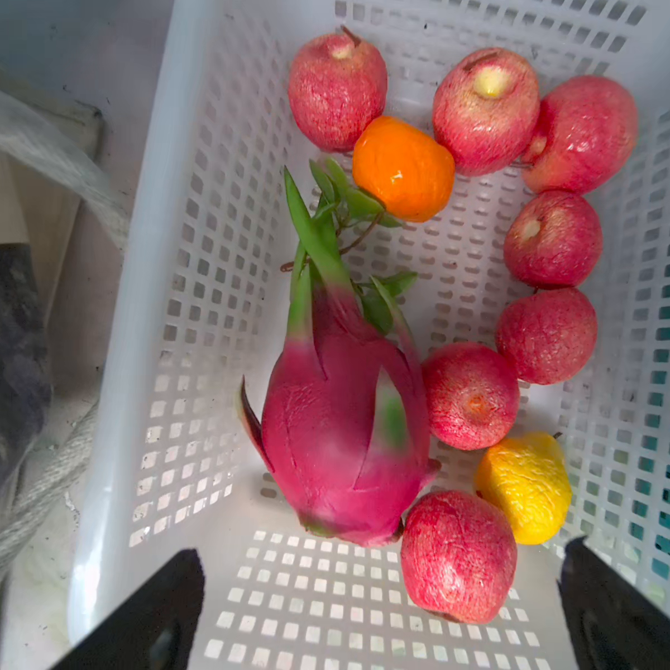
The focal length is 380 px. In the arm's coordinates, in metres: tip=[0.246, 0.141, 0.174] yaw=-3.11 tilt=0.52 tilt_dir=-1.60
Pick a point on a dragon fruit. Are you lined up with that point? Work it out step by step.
Dragon fruit: pixel (341, 434)
Where the gripper would land: (364, 481)
Error right in the picture ≈ -0.010 m
Error up in the picture ≈ 0.019 m
Picture right, in the arm's axes = (cos(yaw), sin(yaw)) = (cos(-3.11), sin(-3.11)) = (-1.000, -0.032)
Picture up, in the arm's axes = (-sin(yaw), cos(yaw)) = (0.032, -1.000)
Move = error right * picture right + error up * picture up = -0.010 * (-1.000, -0.032) + 0.019 * (0.032, -1.000) = (0.011, -0.019) m
New position = tip + move = (0.246, 0.141) + (0.011, -0.019) = (0.257, 0.122) m
Distance to move = sqrt(0.011^2 + (-0.019)^2) = 0.022 m
Lined up (within 0.02 m)? 0.022 >= 0.02, so no
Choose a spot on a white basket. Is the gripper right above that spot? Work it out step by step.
White basket: pixel (308, 603)
Where the gripper would land: (364, 481)
Error right in the picture ≈ -0.029 m
Error up in the picture ≈ -0.067 m
Picture right, in the arm's axes = (cos(yaw), sin(yaw)) = (cos(-3.11), sin(-3.11)) = (-1.000, -0.032)
Picture up, in the arm's axes = (-sin(yaw), cos(yaw)) = (0.032, -1.000)
Move = error right * picture right + error up * picture up = -0.029 * (-1.000, -0.032) + (-0.067) * (0.032, -1.000) = (0.027, 0.068) m
New position = tip + move = (0.246, 0.141) + (0.027, 0.068) = (0.273, 0.209) m
Distance to move = sqrt(0.027^2 + 0.068^2) = 0.073 m
Lined up (within 0.02 m)? 0.073 >= 0.02, so no
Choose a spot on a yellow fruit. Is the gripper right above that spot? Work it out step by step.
Yellow fruit: pixel (520, 478)
Where the gripper would land: (364, 481)
Error right in the picture ≈ 0.086 m
Error up in the picture ≈ -0.011 m
Picture right, in the arm's axes = (cos(yaw), sin(yaw)) = (cos(-3.11), sin(-3.11)) = (-1.000, -0.032)
Picture up, in the arm's axes = (-sin(yaw), cos(yaw)) = (0.032, -1.000)
Move = error right * picture right + error up * picture up = 0.086 * (-1.000, -0.032) + (-0.011) * (0.032, -1.000) = (-0.086, 0.008) m
New position = tip + move = (0.246, 0.141) + (-0.086, 0.008) = (0.160, 0.149) m
Distance to move = sqrt((-0.086)^2 + 0.008^2) = 0.086 m
Lined up (within 0.02 m)? 0.086 >= 0.02, so no
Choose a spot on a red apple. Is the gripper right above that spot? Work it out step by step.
Red apple: pixel (487, 94)
Where the gripper would land: (364, 481)
Error right in the picture ≈ 0.069 m
Error up in the picture ≈ 0.187 m
Picture right, in the arm's axes = (cos(yaw), sin(yaw)) = (cos(-3.11), sin(-3.11)) = (-1.000, -0.032)
Picture up, in the arm's axes = (-sin(yaw), cos(yaw)) = (0.032, -1.000)
Move = error right * picture right + error up * picture up = 0.069 * (-1.000, -0.032) + 0.187 * (0.032, -1.000) = (-0.063, -0.189) m
New position = tip + move = (0.246, 0.141) + (-0.063, -0.189) = (0.183, -0.048) m
Distance to move = sqrt((-0.063)^2 + (-0.189)^2) = 0.199 m
Lined up (within 0.02 m)? 0.199 >= 0.02, so no
